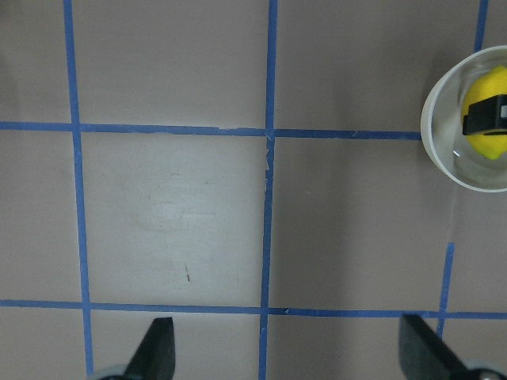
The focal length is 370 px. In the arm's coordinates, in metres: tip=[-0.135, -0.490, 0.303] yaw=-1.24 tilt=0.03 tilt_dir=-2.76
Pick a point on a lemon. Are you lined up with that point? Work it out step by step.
Lemon: pixel (492, 85)
Going straight down, the gripper lands at: (266, 201)
Error right in the image ~ 0.240 m
Error up in the image ~ 0.131 m
Image right, in the arm's axes = (cos(yaw), sin(yaw)) = (cos(-1.24), sin(-1.24)) = (0.325, -0.946)
Image up, in the arm's axes = (-sin(yaw), cos(yaw)) = (0.946, 0.325)
Move = error right * image right + error up * image up = 0.240 * (0.325, -0.946) + 0.131 * (0.946, 0.325) = (0.202, -0.184) m
Target = tip + move = (-0.135, -0.490) + (0.202, -0.184) = (0.067, -0.674) m
Length of the move = sqrt(0.202**2 + (-0.184)**2) = 0.273 m
Lined up (within 0.02 m)? 0.273 >= 0.02, so no
